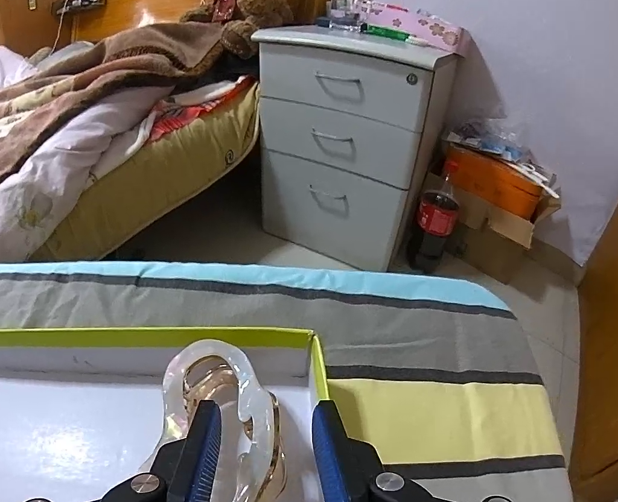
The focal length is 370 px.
measured depth of the spot at pixel (330, 405) (centimetres):
10.9
distance camera to the spot at pixel (274, 391) (centimetres):
16.4
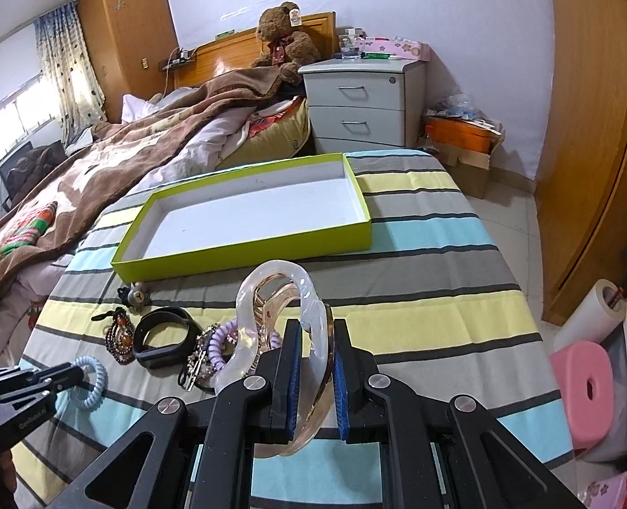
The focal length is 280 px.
measured depth of the spot at pixel (549, 261) (centimetres):
71.1
distance camera to the spot at pixel (148, 400) (centimetres):
17.1
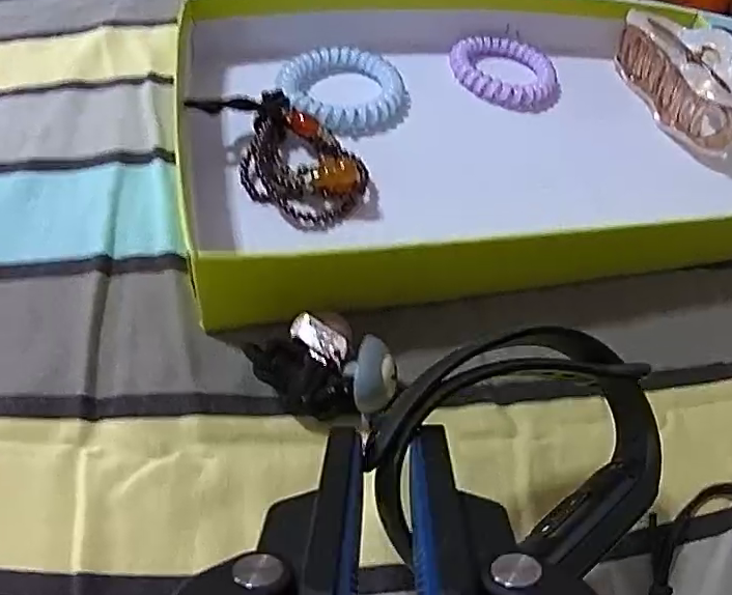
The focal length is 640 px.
measured depth of the spot at pixel (473, 446) (centimetres):
17.6
distance camera to the spot at pixel (441, 309) (centimetres):
20.2
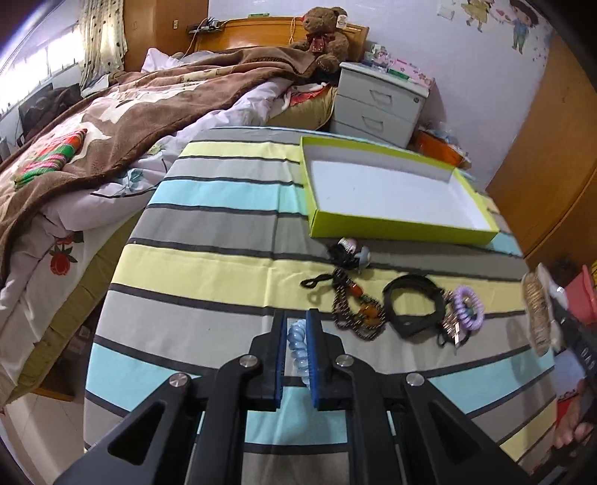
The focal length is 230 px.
measured depth of the spot at pixel (263, 114) (centimetres):
57.3
distance camera to the spot at pixel (300, 402) (centimetres):
13.5
